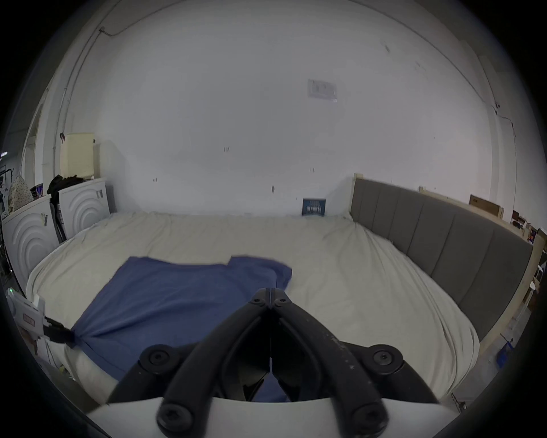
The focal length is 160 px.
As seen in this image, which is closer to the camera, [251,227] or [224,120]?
[251,227]

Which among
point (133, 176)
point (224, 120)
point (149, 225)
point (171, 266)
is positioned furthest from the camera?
point (133, 176)

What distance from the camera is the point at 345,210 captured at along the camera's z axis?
3.910ft

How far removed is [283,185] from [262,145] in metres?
0.321

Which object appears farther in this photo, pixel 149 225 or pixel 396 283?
pixel 149 225

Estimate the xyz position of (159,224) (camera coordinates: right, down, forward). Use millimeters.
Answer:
(-704, 32, 834)

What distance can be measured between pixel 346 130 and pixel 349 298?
1.133 metres

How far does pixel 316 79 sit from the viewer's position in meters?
0.882

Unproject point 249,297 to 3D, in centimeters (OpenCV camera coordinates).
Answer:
(-6.3, 20.9, 39.7)

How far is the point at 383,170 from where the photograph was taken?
110.7 cm

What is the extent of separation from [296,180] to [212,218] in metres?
0.639

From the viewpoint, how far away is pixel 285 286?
1.446 feet

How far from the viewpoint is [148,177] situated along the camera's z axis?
1.070 metres

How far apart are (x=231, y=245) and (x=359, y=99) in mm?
1386

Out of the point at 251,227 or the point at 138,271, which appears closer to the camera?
the point at 138,271

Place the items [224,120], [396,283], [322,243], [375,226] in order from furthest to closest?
[224,120] > [375,226] > [322,243] > [396,283]

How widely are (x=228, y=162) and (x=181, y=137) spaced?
44.1 cm

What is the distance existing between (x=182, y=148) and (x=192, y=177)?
0.243 m

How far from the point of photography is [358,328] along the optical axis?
29.7cm

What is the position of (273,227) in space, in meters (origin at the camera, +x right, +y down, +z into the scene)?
(-0.002, 0.045, 0.898)

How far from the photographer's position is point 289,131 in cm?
101.7

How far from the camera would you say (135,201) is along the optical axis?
3.706 feet

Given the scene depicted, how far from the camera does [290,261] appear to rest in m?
0.573
